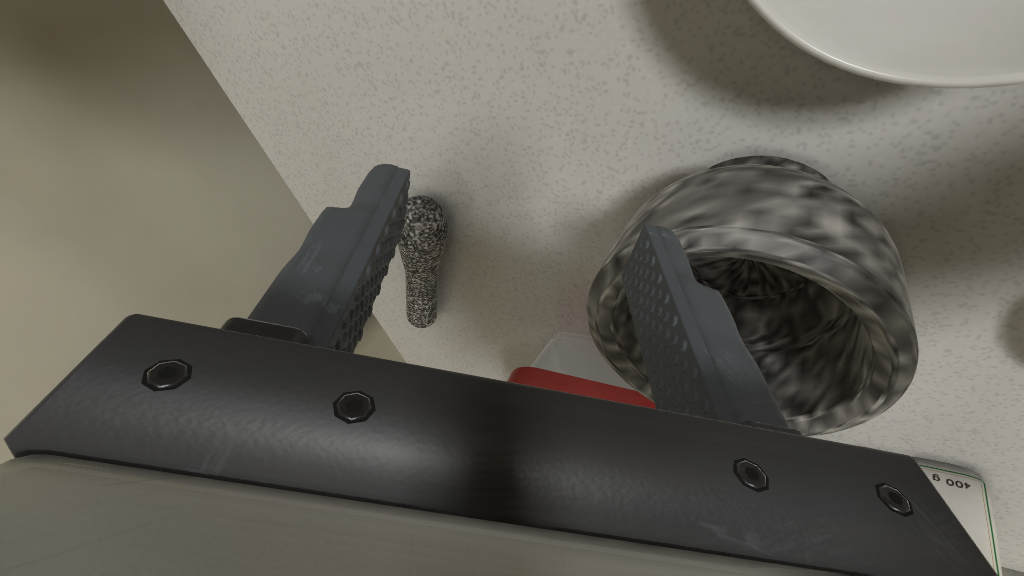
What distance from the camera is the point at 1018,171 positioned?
20.7cm

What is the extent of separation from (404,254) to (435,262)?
2.5 centimetres

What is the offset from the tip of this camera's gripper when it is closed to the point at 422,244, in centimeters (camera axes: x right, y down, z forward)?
(-6.6, -1.2, 20.4)

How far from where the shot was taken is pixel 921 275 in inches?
9.99

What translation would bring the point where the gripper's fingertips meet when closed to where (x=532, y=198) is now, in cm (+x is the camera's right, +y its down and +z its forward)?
(1.0, -4.0, 17.8)

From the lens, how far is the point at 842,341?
0.757 feet

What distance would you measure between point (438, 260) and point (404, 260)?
25 mm

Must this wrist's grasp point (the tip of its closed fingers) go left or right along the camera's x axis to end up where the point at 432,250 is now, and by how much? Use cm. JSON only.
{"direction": "left", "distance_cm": 6.1}

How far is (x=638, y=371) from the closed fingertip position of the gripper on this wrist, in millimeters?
138

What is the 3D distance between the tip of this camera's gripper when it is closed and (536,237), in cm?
20.2

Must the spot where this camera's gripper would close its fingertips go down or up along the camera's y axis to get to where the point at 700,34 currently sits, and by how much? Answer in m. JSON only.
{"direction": "up", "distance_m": 0.093}

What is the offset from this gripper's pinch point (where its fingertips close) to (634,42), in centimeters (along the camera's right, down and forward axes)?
(5.4, -9.6, 8.5)

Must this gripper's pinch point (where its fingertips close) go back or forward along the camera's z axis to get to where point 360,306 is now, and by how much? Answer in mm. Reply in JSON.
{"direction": "back", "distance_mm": 50}

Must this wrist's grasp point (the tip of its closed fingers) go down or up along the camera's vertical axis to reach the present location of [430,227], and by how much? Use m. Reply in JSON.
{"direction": "up", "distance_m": 0.023}

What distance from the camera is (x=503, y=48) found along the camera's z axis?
26.6 cm

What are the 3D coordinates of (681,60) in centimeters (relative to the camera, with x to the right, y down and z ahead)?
(7.8, -10.5, 23.3)

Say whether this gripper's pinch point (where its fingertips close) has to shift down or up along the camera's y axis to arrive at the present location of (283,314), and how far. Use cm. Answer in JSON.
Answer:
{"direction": "down", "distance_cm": 2.3}

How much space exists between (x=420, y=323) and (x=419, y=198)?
13.7cm

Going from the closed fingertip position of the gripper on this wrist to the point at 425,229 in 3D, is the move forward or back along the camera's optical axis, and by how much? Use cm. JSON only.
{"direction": "forward", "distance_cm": 19.7}

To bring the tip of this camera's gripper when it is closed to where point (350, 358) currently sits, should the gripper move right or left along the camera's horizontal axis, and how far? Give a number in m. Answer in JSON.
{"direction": "left", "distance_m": 0.024}
